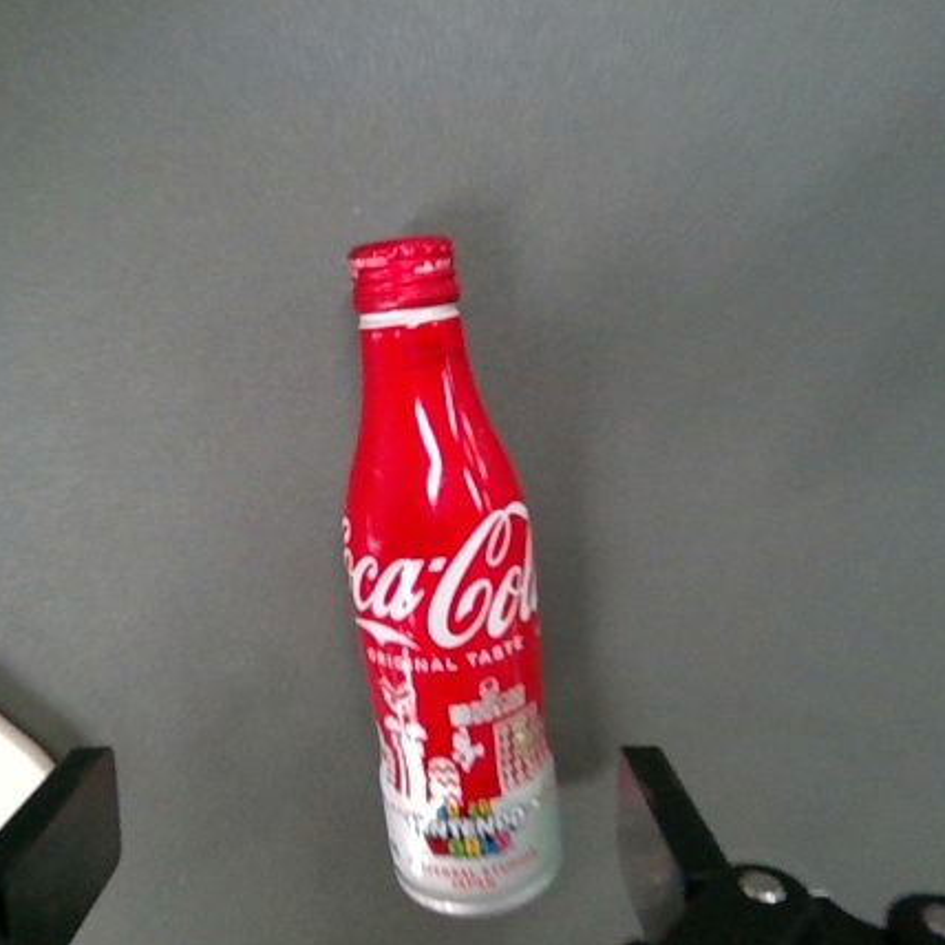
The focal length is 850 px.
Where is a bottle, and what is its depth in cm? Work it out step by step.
Pixel: (438, 553)
Endpoints: (396, 238), (486, 912)
Size in pixels = sqrt((486 - 396)^2 + (912 - 238)^2) = 680 px
Actual size ≈ 17.1 cm
Distance from the camera = focal length * actual size / size in pixels = 850 * 17.1 / 680 = 21.4 cm
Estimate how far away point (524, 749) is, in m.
0.212
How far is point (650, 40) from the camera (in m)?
0.235
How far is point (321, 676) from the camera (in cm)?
27.6
